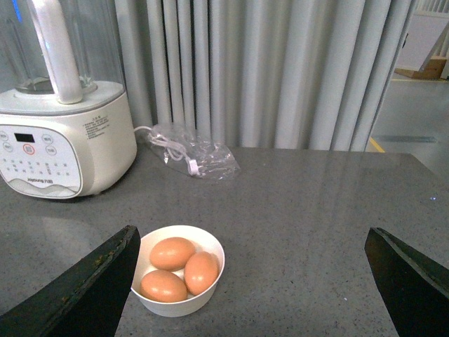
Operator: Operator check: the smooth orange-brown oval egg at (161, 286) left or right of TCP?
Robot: Confirmed: left.
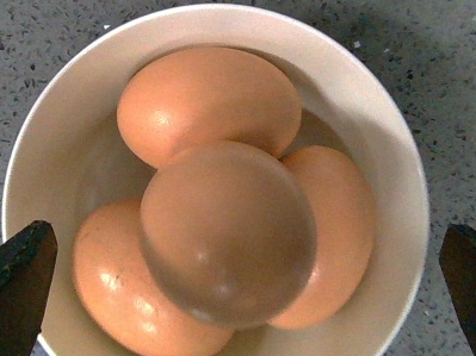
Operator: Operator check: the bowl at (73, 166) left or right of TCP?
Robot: Confirmed: left.
